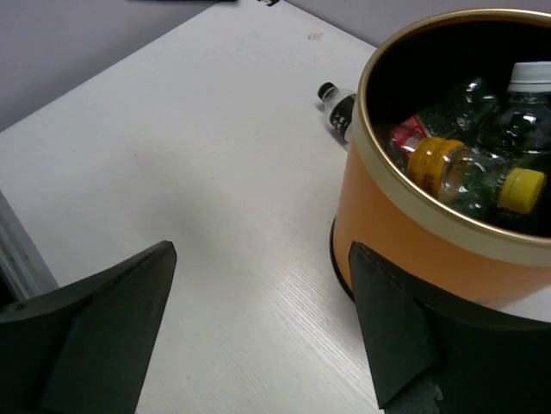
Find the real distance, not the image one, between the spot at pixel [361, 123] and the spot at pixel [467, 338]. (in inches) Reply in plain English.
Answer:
From the spot at pixel [361, 123] to the spot at pixel [467, 338] it is 7.9 inches.
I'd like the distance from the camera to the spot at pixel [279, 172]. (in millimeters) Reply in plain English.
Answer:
In this image, the depth of the spot at pixel [279, 172] is roughly 544 millimeters.
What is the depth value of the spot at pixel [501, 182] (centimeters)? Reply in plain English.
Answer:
In camera coordinates, the spot at pixel [501, 182] has a depth of 25.1 centimeters.
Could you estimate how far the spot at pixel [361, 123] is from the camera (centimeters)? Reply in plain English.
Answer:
The camera is separated from the spot at pixel [361, 123] by 24.0 centimeters.
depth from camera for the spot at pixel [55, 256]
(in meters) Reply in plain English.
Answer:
Along the camera's viewing axis, the spot at pixel [55, 256] is 0.506 meters out.
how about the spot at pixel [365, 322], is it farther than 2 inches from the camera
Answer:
Yep.
